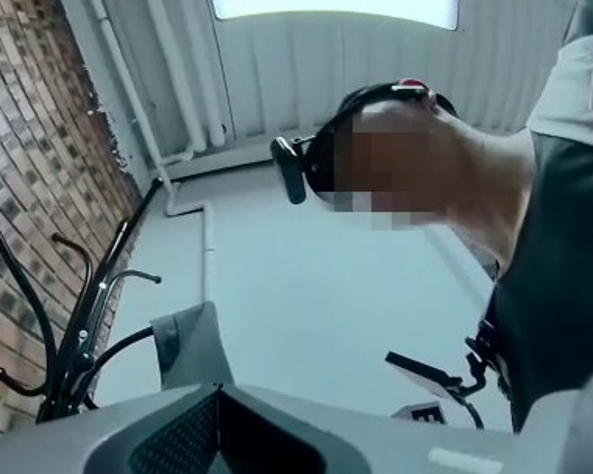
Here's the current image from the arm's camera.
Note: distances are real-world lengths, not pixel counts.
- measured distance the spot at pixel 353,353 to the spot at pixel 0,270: 91.2 cm
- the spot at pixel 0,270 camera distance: 23.6 cm
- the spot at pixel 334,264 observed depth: 88.8 cm
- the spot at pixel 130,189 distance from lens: 98.9 cm
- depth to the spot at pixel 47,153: 43.3 cm
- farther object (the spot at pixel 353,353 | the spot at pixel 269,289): the spot at pixel 269,289
